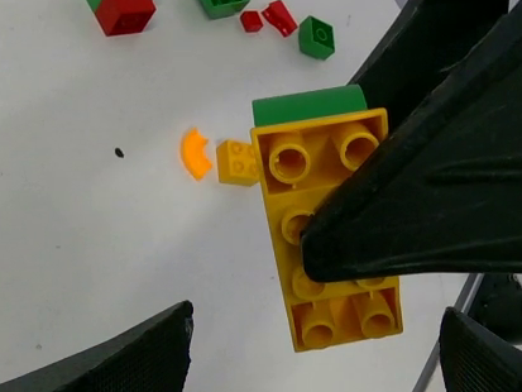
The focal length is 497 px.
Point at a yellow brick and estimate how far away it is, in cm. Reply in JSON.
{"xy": [288, 189], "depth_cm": 11.4}
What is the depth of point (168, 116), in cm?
39.6
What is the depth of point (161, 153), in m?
0.385
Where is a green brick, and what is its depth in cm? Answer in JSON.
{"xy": [310, 105], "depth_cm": 12.0}
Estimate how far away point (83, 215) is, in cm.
33.5
